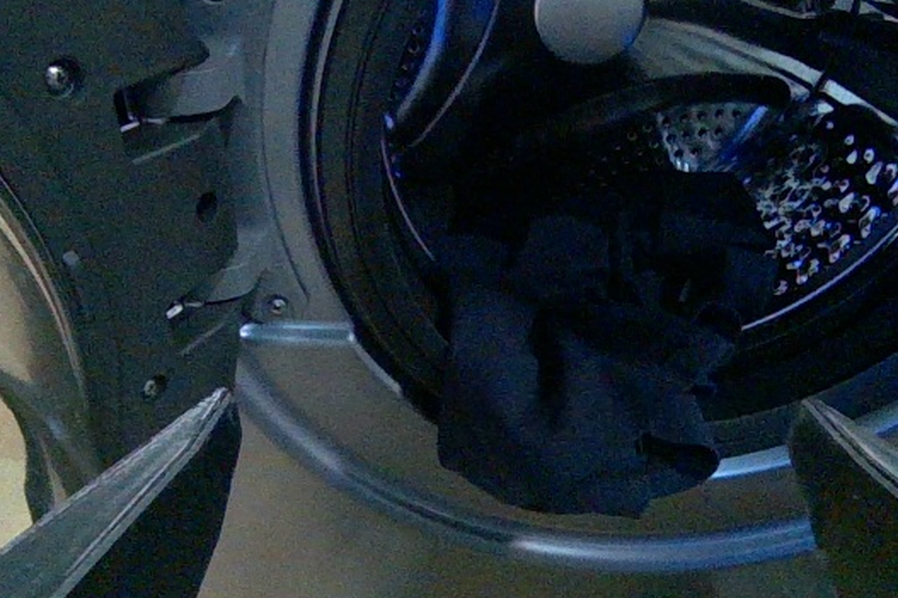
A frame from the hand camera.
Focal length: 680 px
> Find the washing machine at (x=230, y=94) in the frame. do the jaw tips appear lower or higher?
Lower
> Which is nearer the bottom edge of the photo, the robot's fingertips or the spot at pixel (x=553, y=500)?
The spot at pixel (x=553, y=500)
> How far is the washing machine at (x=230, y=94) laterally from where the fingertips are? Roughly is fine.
Left: 9 centimeters
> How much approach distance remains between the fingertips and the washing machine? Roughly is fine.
19 centimeters
